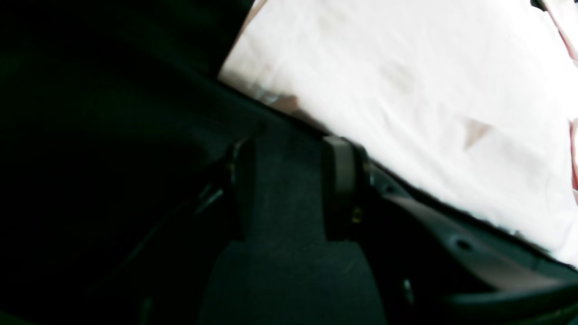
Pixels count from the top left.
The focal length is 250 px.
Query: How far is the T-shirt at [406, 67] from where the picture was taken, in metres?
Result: Approx. 0.237 m.
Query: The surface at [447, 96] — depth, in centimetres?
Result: Approx. 25.6 cm.
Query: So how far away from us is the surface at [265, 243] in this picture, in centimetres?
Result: Approx. 15.8 cm.
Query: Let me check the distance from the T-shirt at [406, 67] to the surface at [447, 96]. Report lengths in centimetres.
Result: Approx. 6.0 cm.
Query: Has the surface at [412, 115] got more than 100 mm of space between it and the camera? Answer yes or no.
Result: Yes.
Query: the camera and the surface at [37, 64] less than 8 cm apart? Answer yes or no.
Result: No.
